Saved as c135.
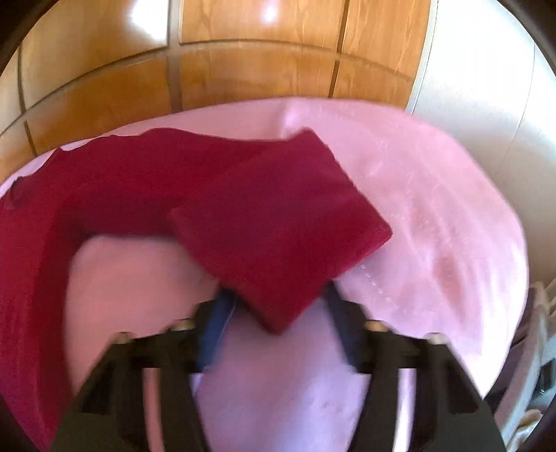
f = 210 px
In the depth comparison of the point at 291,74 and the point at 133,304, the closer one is the point at 133,304.
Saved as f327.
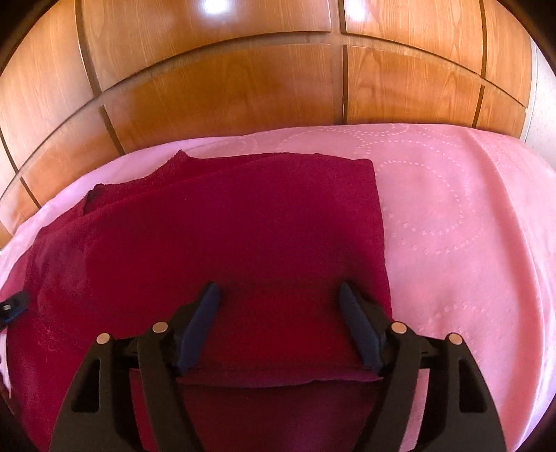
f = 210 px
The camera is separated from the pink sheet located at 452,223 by 127 mm.
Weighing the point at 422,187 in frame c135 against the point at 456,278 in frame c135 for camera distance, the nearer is the point at 456,278 in frame c135.
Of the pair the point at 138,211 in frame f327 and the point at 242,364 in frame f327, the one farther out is the point at 138,211 in frame f327.
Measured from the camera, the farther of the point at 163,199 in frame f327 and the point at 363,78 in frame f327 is the point at 363,78 in frame f327.
